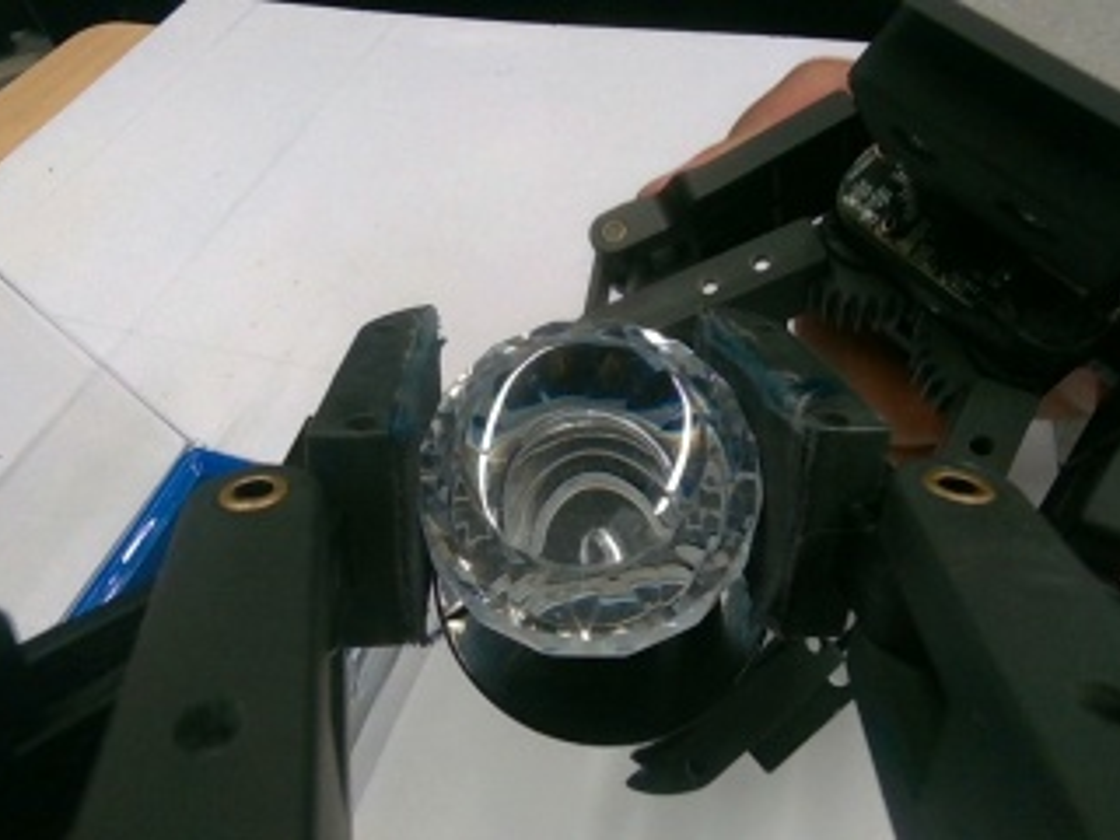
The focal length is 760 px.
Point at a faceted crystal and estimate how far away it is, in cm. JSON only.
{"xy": [586, 453], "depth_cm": 9.2}
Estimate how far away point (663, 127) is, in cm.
37.2
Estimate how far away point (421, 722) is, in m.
0.21
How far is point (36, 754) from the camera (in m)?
0.06
